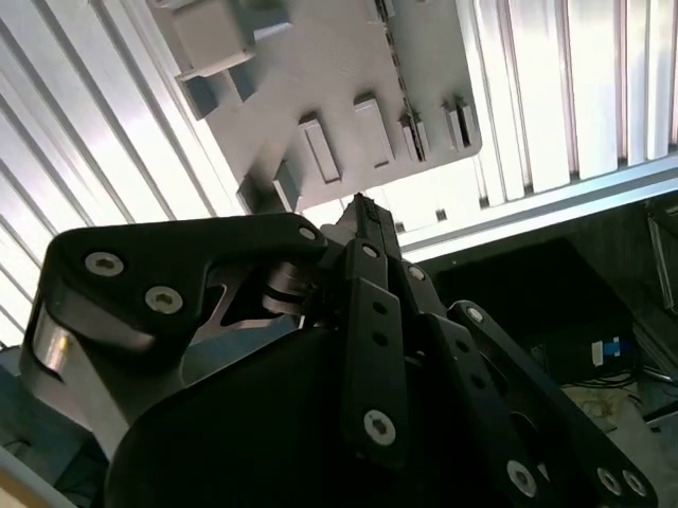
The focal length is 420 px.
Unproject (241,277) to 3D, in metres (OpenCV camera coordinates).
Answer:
(-0.024, 0.007, 0.104)

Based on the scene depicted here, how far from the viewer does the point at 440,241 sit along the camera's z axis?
1.325ft

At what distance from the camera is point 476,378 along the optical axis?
0.088 metres

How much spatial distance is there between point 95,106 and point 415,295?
34.4 centimetres

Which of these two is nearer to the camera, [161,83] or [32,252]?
[161,83]

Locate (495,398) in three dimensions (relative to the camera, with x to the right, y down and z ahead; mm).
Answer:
(32, 30, 84)

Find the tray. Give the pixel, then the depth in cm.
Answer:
(351, 96), 32.8 cm

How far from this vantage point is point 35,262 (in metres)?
0.427

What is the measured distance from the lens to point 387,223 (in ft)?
0.520

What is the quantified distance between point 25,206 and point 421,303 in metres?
0.426

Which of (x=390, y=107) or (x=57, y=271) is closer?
(x=57, y=271)

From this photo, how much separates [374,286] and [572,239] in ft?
4.536

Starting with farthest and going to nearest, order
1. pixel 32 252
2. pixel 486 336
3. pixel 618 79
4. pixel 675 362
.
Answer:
pixel 675 362
pixel 32 252
pixel 618 79
pixel 486 336

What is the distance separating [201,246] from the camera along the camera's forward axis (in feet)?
0.306

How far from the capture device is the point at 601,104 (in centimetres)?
33.0

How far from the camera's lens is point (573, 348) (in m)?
1.097

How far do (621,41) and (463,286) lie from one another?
3.476 feet

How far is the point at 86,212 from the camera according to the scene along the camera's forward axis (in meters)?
0.396
